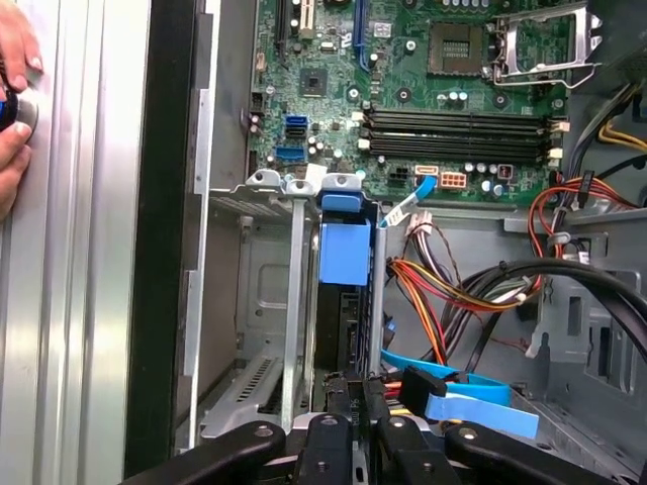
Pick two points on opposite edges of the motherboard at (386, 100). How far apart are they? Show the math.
Physical size ≈ 24.2 cm
Endpoints: (251, 97), (564, 104)
Apparent size = √((564 − 251)² + (104 − 97)²) = 313 px
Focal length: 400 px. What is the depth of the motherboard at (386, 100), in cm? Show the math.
Distance = focal length × physical size ÷ apparent size = 400 × 24.2 ÷ 313 = 30.9 cm
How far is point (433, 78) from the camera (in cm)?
31.1
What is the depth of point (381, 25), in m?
0.31
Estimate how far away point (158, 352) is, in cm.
16.1
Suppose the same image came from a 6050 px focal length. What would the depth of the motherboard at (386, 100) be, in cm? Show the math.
Distance = focal length × physical size ÷ apparent size = 6050 × 24.2 ÷ 313 = 467.8 cm
